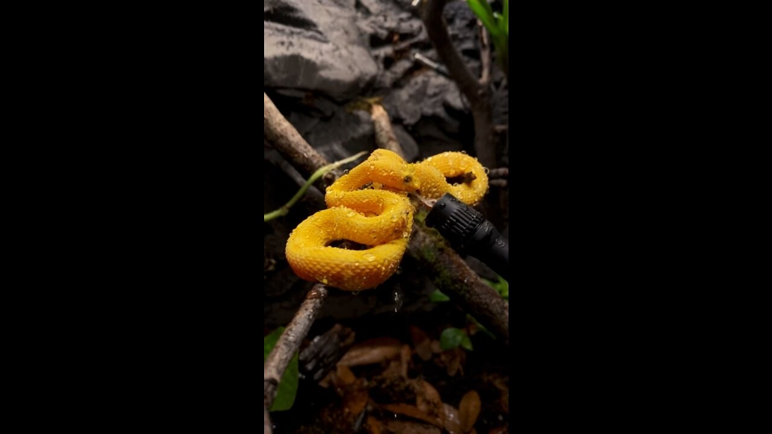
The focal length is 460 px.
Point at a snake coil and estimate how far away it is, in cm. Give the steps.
Position in the image: (375, 217)
Opposite edges: (295, 271), (468, 155)
Span in pixels = √((468 - 295)² + (271 - 155)²) = 208 px
True span ≈ 14.6 cm
Depth = focal length · true span / span in pixels = 460 · 14.6 / 208 = 32.3 cm
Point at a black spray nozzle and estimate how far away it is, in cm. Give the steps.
Position in the image: (470, 233)
Opposite edges: (435, 204), (509, 271)
Span in pixels = √((509 - 435)² + (271 - 204)²) = 100 px
True span ≈ 6.6 cm
Depth = focal length · true span / span in pixels = 460 · 6.6 / 100 = 30.4 cm
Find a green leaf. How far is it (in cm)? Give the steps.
Position in the image: (286, 378)
Opposite edges: (274, 330), (288, 409)
Span in pixels = √((288 - 274)² + (409 - 330)²) = 80 px
True span ≈ 7.2 cm
Depth = focal length · true span / span in pixels = 460 · 7.2 / 80 = 41.4 cm
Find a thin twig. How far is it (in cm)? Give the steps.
Position in the image: (290, 340)
Opposite edges: (264, 402), (321, 285)
Span in pixels = √((321 - 264)² + (402 - 285)²) = 130 px
True span ≈ 8.6 cm
Depth = focal length · true span / span in pixels = 460 · 8.6 / 130 = 30.4 cm
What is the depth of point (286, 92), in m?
0.49
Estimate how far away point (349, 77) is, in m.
0.47
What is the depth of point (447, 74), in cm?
54.0
